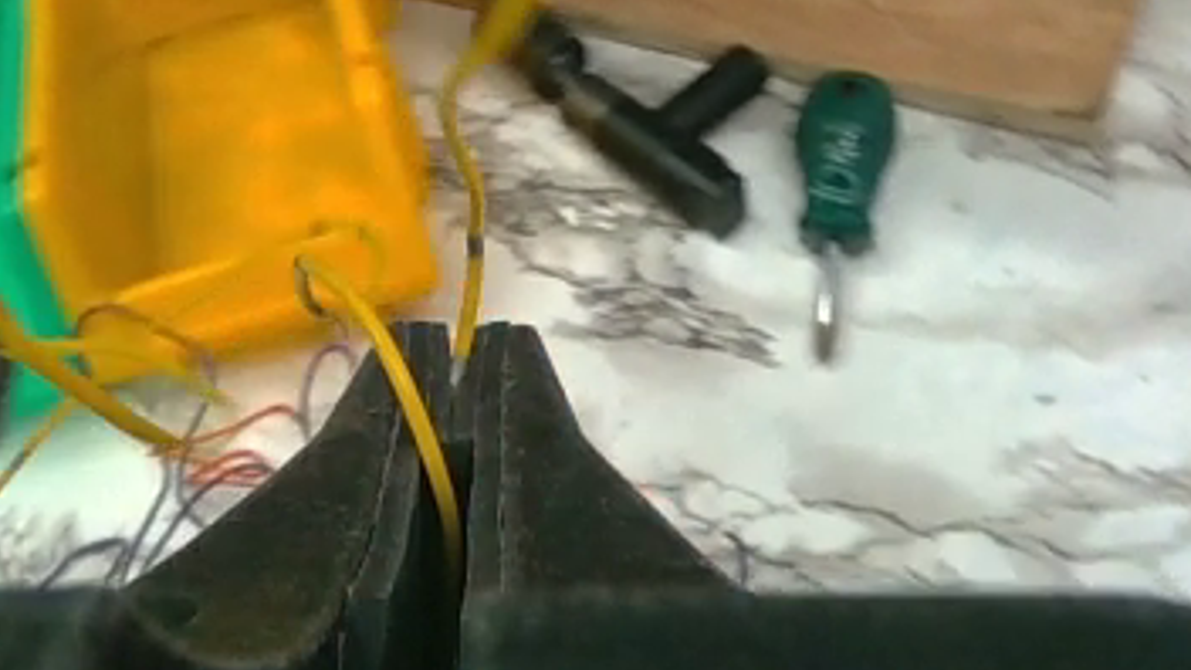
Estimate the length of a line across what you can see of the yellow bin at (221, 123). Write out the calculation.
Real size ≈ 12.3 cm
Edge pixels: (26, 153), (390, 62)
Size in pixels = √((390 − 26)² + (153 − 62)²) = 375 px
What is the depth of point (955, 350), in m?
0.406
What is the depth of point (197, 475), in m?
0.443
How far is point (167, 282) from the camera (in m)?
0.432
